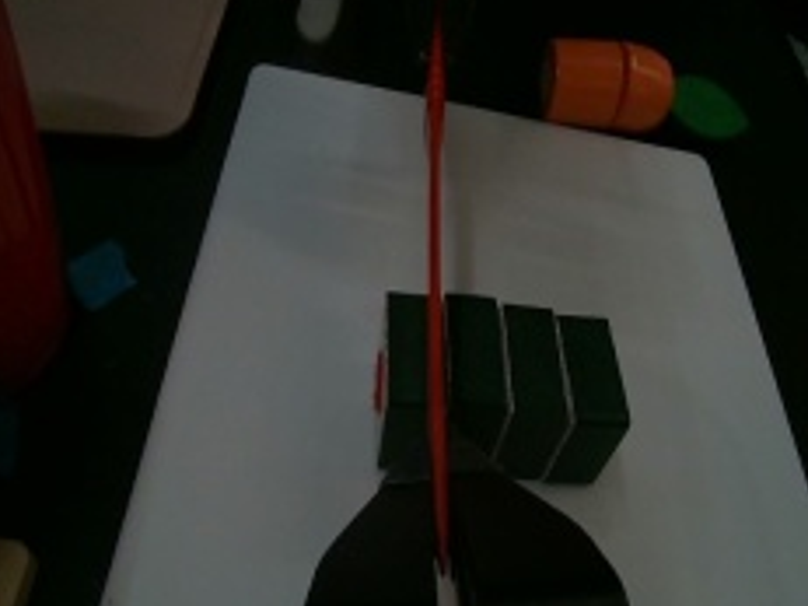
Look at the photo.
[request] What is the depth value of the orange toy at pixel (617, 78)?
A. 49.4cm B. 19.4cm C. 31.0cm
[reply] C
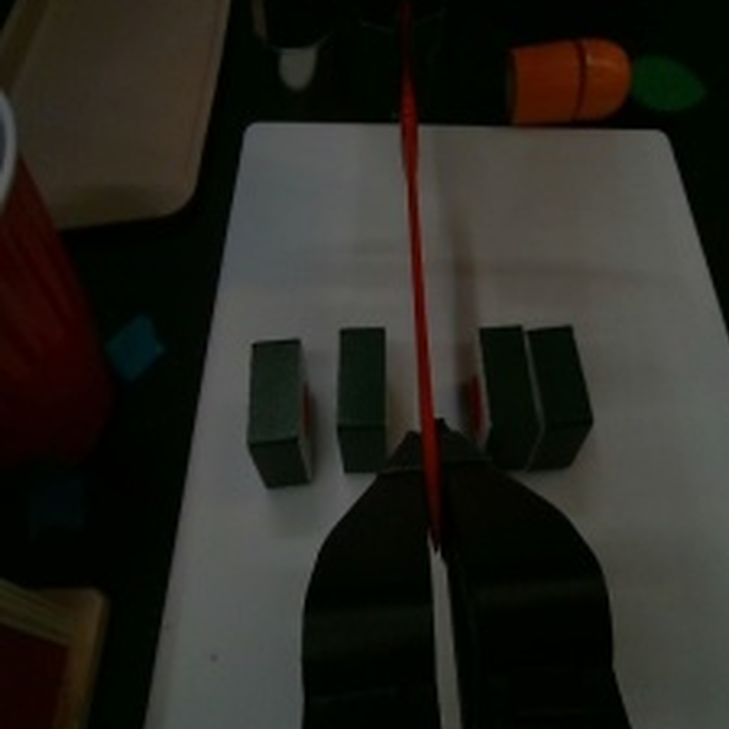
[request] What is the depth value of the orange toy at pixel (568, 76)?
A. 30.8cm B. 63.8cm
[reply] A
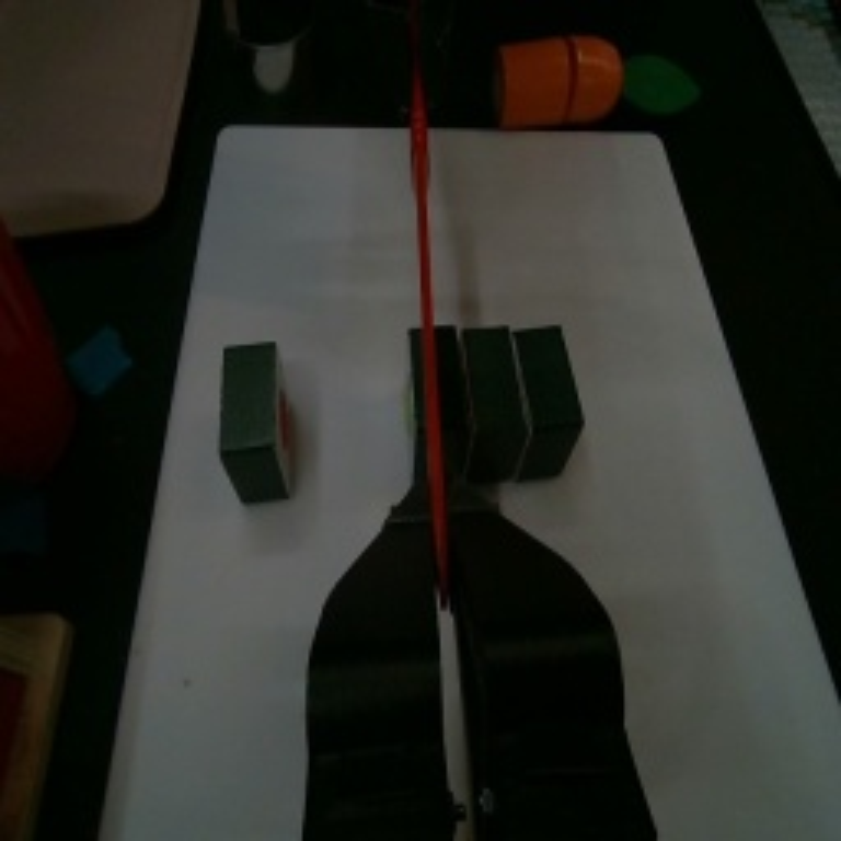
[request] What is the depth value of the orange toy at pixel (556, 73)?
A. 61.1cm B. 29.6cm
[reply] B
